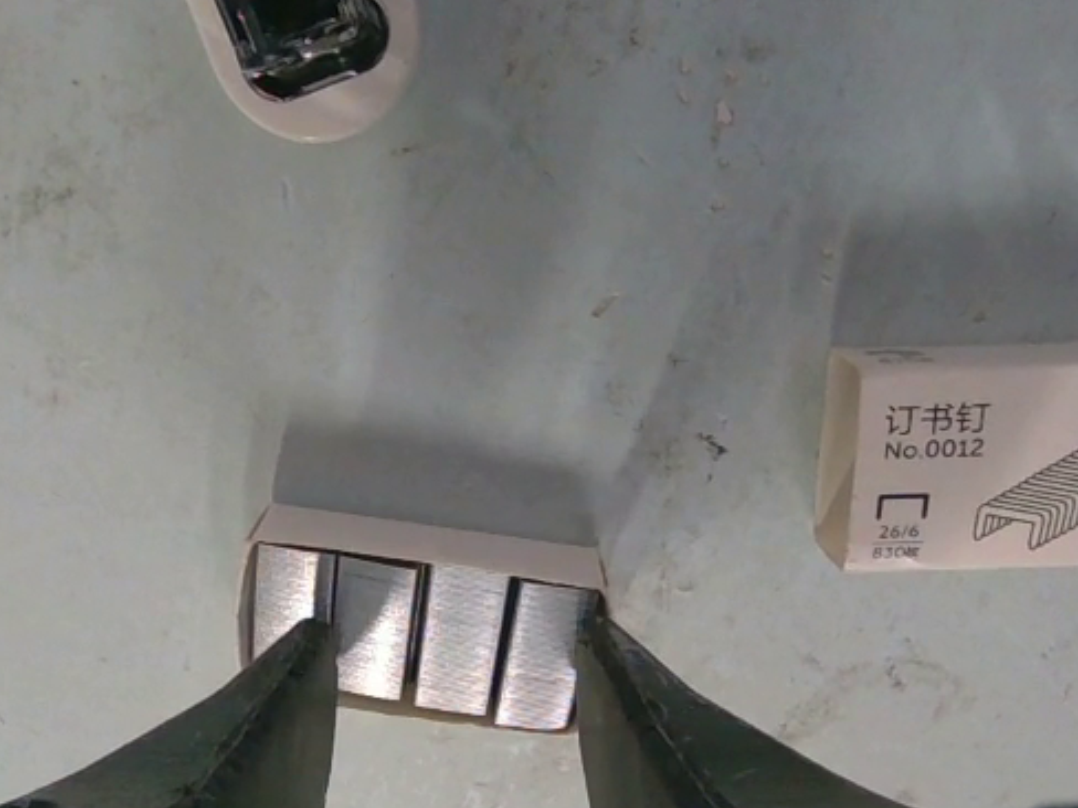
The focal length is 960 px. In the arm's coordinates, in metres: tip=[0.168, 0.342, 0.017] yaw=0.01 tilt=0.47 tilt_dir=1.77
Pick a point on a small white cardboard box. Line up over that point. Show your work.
Small white cardboard box: pixel (1026, 455)
Spot straight below the gripper: (456, 628)
Error right in the image ≈ 0.078 m
Error up in the image ≈ 0.033 m
Image right, in the arm's axes = (cos(yaw), sin(yaw)) = (cos(0.01), sin(0.01)) = (1.000, 0.010)
Image up, in the arm's axes = (-sin(yaw), cos(yaw)) = (-0.010, 1.000)
Move = error right × image right + error up × image up = 0.078 × (1.000, 0.010) + 0.033 × (-0.010, 1.000) = (0.078, 0.034) m
New position = tip + move = (0.168, 0.342) + (0.078, 0.034) = (0.246, 0.376) m
Distance to move = √(0.078² + 0.034²) = 0.085 m
Lined up to begin with (within 0.02 m)? 0.085 ≥ 0.02, so no
